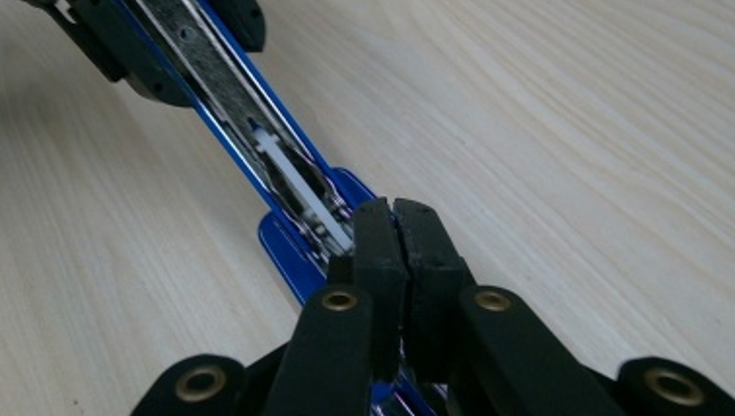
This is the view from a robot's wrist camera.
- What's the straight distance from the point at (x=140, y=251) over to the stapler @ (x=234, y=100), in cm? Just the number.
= 8.9
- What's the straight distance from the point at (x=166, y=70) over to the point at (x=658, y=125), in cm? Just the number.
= 20.2
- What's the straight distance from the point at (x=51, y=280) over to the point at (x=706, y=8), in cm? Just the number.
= 33.5
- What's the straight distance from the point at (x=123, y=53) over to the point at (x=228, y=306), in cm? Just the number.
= 10.0
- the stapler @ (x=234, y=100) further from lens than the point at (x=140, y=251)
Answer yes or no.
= no
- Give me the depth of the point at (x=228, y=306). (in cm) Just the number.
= 17.0
